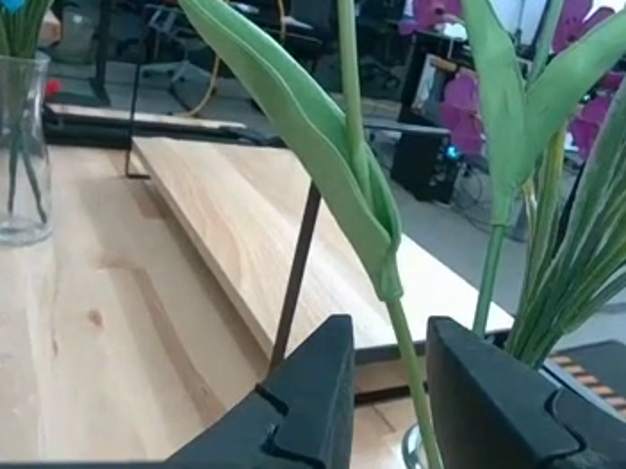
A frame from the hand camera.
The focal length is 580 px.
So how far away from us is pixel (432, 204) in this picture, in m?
3.535
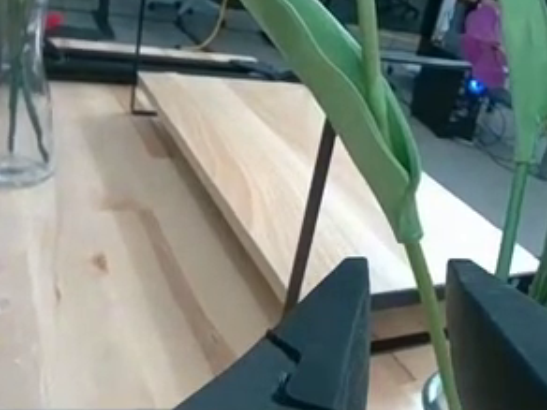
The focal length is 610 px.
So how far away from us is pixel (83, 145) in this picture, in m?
0.568
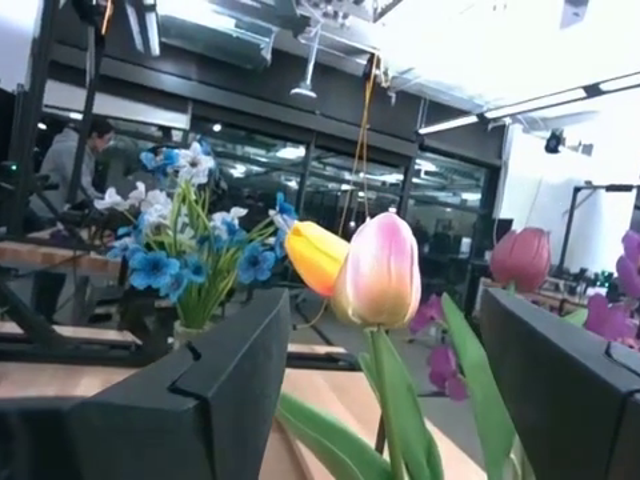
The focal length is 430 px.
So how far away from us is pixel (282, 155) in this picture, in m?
4.869
